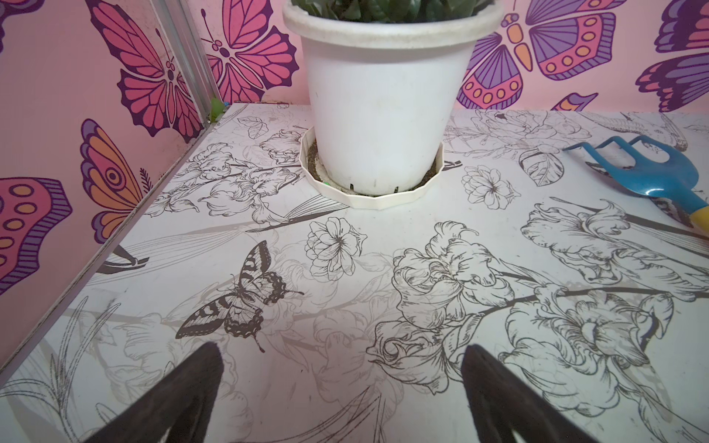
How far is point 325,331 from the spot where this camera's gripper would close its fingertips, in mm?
85

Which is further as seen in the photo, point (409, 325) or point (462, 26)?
point (409, 325)

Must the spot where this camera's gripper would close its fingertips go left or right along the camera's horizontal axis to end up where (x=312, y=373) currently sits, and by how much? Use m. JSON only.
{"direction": "left", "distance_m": 0.020}

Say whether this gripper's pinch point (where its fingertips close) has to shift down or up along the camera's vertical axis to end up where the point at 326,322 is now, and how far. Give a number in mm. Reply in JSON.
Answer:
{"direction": "down", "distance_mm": 20}

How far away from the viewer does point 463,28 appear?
5.80 inches

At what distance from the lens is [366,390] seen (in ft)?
0.498

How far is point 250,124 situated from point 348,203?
216mm

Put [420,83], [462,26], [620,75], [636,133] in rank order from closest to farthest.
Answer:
[462,26], [420,83], [636,133], [620,75]

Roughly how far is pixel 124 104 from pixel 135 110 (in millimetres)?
16

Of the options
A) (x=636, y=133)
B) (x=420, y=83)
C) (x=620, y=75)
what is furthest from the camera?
(x=620, y=75)

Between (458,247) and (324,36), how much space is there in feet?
0.599

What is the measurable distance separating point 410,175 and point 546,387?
0.569 ft

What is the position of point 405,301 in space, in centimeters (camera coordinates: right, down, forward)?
(4.7, 6.0, 18.7)

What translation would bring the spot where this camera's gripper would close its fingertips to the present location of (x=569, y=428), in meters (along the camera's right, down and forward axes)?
(0.054, -0.004, -0.036)

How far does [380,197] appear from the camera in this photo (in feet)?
0.764

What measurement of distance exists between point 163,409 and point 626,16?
0.553 m

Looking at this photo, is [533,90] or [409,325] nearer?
[409,325]

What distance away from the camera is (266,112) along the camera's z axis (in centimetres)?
38.9

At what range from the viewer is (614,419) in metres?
0.139

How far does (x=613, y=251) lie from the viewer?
209 mm

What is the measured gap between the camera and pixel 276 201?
0.261 m

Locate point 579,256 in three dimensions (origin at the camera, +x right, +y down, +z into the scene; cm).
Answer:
(19.8, 3.0, 20.7)

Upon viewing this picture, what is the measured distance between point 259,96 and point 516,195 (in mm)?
418

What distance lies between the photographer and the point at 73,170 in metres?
0.256

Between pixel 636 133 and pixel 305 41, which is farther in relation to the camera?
pixel 636 133

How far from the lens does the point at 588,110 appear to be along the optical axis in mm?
387

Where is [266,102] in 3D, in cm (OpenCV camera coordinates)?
(-13.5, -19.2, 44.3)
